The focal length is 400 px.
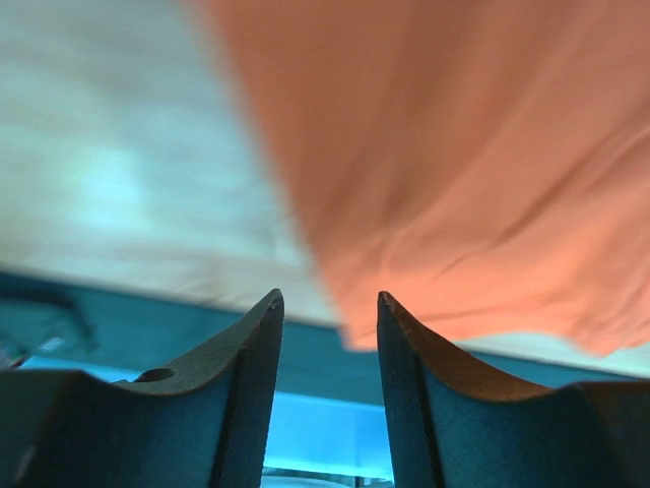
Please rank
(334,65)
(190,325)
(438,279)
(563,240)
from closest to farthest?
(334,65), (563,240), (438,279), (190,325)

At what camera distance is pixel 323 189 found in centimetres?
13.2

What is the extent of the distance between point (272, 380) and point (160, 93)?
0.091m

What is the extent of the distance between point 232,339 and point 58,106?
3.28 inches

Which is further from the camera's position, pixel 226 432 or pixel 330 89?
pixel 330 89

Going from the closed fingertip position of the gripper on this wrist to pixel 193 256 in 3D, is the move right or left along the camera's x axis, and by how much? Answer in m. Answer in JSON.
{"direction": "left", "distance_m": 0.058}

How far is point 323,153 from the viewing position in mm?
119

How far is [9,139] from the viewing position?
4.81 inches

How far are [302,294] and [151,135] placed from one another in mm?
99

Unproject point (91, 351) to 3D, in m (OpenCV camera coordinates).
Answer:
(-0.157, 0.068, 0.256)

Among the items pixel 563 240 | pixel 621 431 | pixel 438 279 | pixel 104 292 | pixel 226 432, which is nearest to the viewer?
pixel 621 431

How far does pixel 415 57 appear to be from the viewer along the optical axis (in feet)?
0.306

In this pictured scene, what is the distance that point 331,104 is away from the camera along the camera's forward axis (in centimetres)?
10.5

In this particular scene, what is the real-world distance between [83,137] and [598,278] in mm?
198

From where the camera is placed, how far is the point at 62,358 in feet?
0.885

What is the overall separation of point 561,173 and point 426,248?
5.3cm

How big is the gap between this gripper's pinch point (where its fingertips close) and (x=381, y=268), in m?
0.031

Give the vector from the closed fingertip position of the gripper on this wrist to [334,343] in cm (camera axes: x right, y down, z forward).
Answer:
(0.3, 3.5, 8.0)

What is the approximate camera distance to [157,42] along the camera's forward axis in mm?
95

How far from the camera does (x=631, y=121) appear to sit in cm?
10.4

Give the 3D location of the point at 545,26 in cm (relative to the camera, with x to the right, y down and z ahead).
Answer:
(4.7, -4.9, 8.7)

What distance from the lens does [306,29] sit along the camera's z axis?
0.089m

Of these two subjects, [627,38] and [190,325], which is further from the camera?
[190,325]

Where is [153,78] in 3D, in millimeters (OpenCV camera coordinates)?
(-47, -44, 102)

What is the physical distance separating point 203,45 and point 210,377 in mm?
76

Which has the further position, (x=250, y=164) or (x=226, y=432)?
(x=250, y=164)

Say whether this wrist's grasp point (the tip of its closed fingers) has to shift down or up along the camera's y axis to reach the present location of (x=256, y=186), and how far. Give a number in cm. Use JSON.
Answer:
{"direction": "up", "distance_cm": 4.1}
